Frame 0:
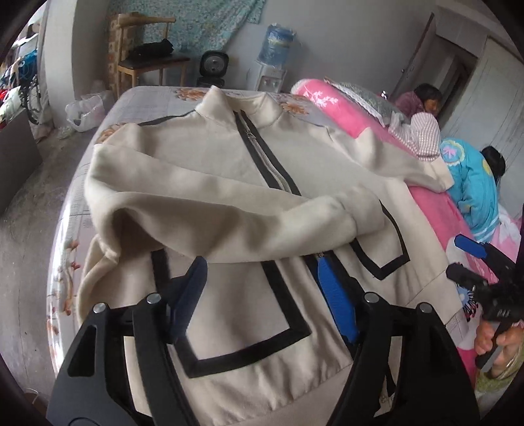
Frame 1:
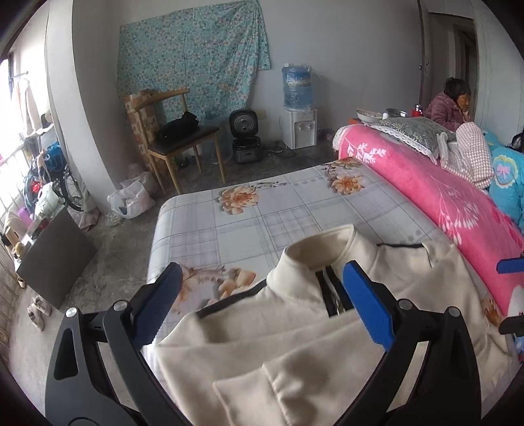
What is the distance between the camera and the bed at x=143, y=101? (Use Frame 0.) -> 343 millimeters
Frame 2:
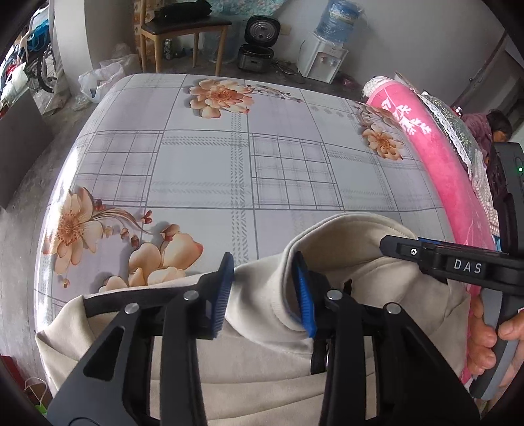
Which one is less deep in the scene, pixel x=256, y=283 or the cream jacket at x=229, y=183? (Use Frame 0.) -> pixel x=256, y=283
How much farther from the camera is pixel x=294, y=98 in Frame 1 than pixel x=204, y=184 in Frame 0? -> 1304 millimeters
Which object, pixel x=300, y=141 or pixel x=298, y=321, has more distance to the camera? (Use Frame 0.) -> pixel x=300, y=141
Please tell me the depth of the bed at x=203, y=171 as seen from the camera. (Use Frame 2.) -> 190 millimeters
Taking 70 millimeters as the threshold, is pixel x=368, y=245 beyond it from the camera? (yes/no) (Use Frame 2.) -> yes
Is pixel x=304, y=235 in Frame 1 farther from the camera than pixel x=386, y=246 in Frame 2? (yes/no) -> yes
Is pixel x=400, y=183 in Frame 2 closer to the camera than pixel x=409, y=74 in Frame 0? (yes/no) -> yes
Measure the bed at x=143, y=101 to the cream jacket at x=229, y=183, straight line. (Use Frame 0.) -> 341 millimeters
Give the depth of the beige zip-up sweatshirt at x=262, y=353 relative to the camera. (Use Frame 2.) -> 122 millimeters
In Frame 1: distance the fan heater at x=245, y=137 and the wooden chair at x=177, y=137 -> 693 millimeters
